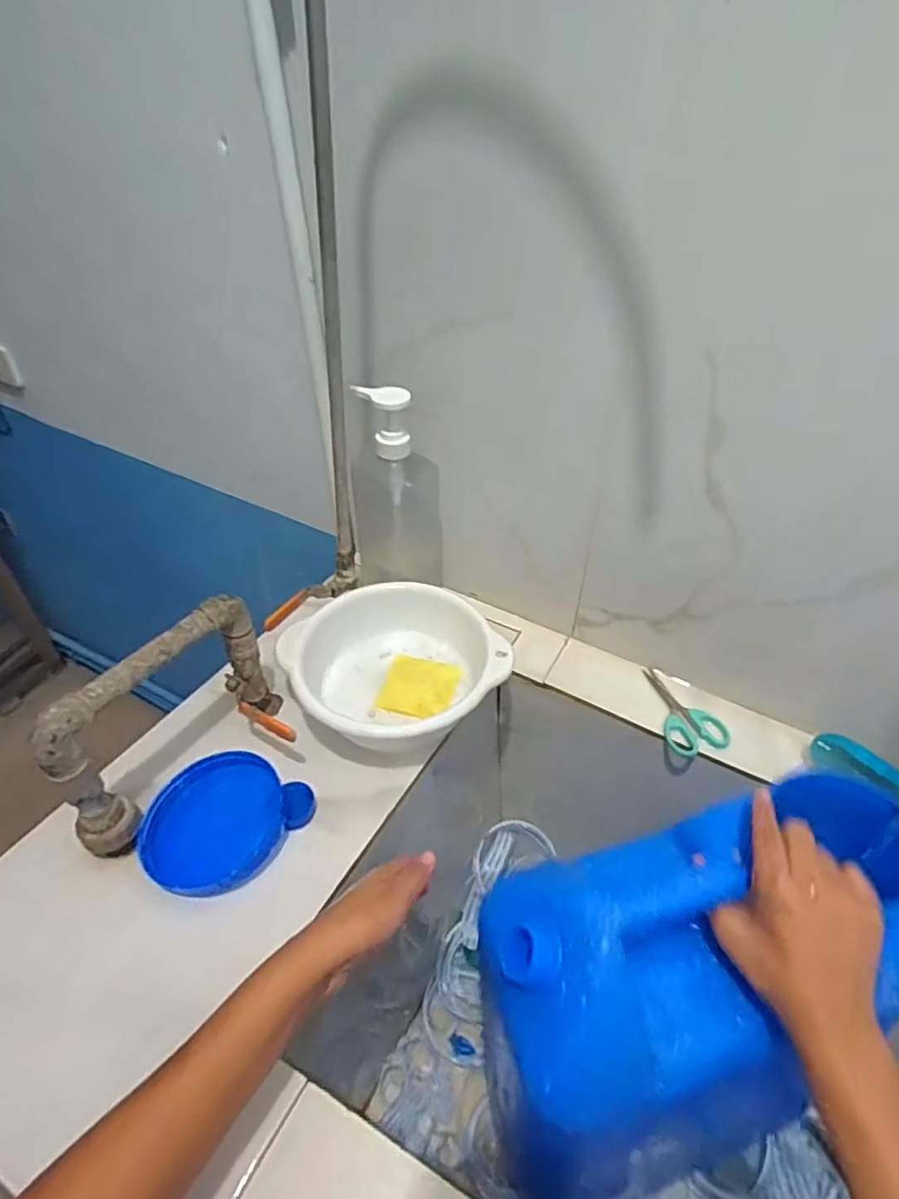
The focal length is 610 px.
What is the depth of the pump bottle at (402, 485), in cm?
68.4
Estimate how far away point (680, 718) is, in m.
0.669
